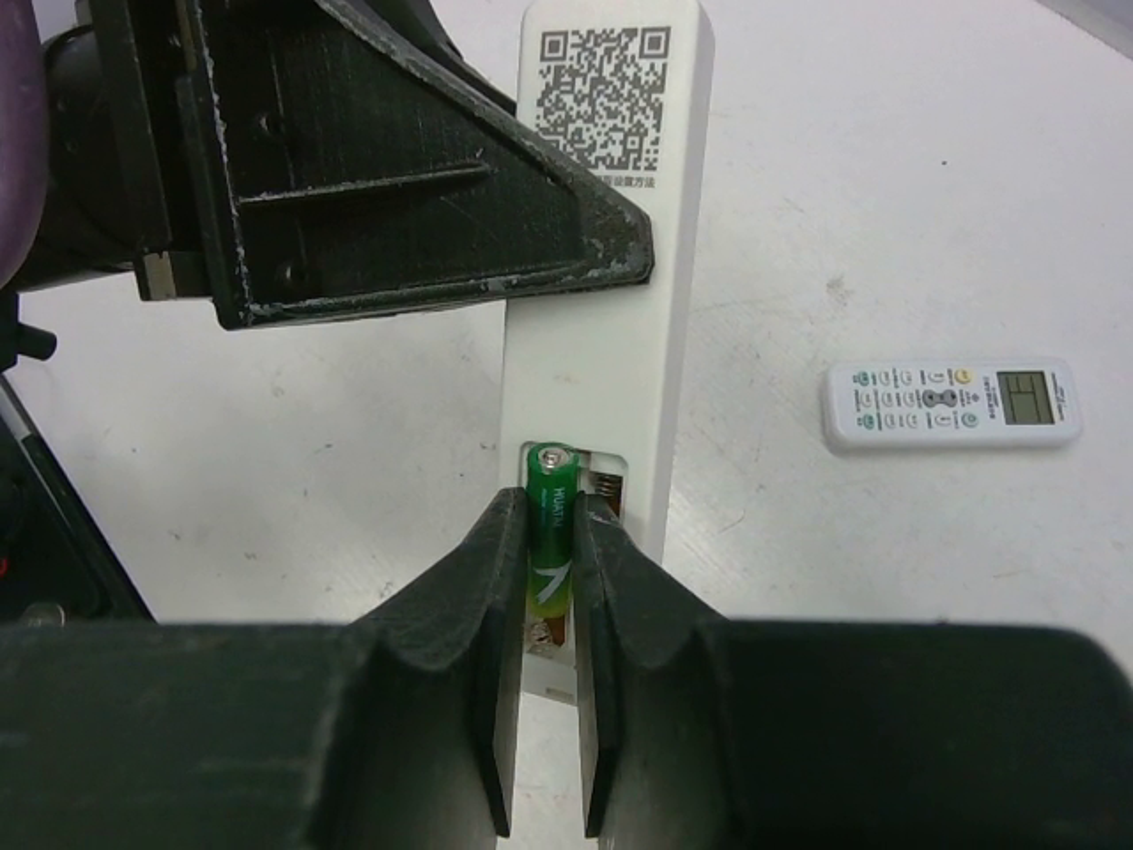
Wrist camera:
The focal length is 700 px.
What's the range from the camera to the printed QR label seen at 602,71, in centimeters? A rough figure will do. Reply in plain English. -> The printed QR label seen at 602,71 appears at a camera distance of 13 cm.
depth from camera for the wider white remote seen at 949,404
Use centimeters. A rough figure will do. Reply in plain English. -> The wider white remote seen at 949,404 is at a depth of 37 cm.
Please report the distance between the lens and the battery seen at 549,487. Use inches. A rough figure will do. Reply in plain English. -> The battery seen at 549,487 appears at a camera distance of 6 in.
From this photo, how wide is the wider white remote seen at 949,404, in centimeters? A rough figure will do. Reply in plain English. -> The wider white remote seen at 949,404 has a width of 5 cm.
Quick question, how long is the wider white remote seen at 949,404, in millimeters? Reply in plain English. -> End to end, the wider white remote seen at 949,404 spans about 132 mm.
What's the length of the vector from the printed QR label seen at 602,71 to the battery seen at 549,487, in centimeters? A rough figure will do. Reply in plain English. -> Measured point to point, the printed QR label seen at 602,71 and the battery seen at 549,487 are 8 cm apart.
